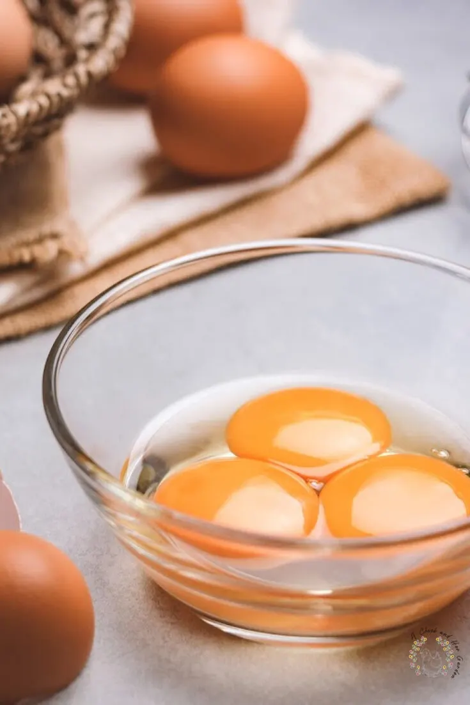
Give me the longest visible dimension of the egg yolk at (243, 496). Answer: Approx. 3.7 centimetres.
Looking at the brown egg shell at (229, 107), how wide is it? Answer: Approx. 4.9 centimetres.
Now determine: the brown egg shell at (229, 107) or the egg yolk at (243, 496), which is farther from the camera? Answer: The brown egg shell.
